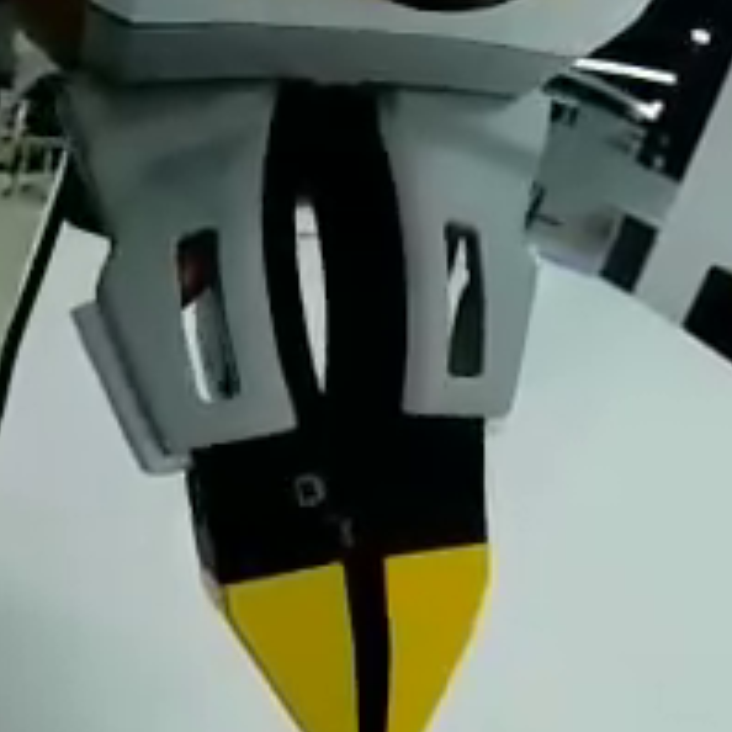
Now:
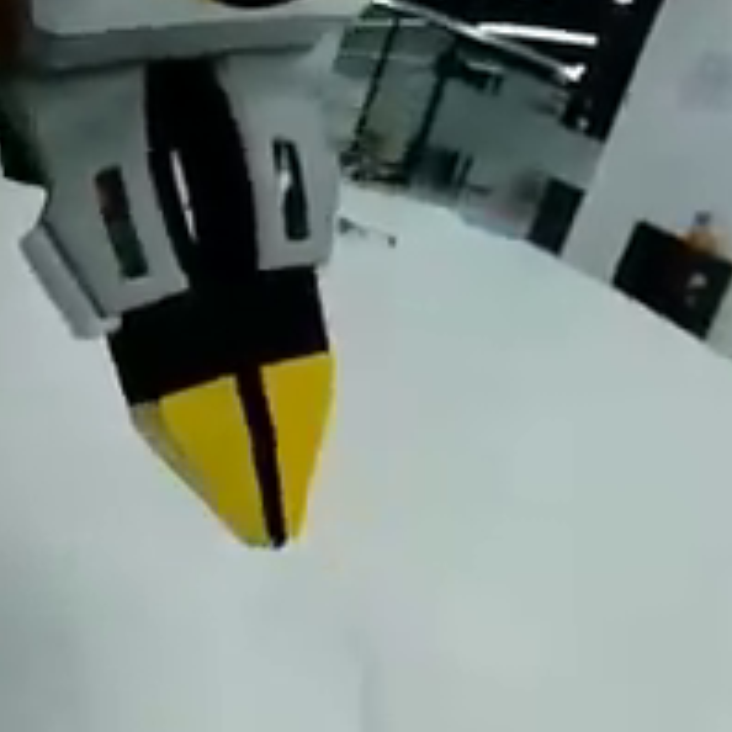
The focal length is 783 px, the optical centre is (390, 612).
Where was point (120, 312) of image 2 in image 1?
moved
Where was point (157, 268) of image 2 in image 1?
moved
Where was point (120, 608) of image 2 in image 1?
[189, 650]
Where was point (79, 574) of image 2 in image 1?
[148, 611]
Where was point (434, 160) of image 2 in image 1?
hidden
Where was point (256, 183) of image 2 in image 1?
moved
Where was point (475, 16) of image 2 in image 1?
hidden
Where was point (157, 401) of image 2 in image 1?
moved
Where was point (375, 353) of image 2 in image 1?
hidden
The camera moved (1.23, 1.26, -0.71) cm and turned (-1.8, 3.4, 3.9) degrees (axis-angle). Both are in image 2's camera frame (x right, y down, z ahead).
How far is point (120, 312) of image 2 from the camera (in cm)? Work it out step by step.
Same point in image 1: it moved, so can't triangulate
Depth ≈ 16.7 cm
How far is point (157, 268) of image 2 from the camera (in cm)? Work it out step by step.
Same point in image 1: it moved, so can't triangulate
Depth ≈ 16.6 cm
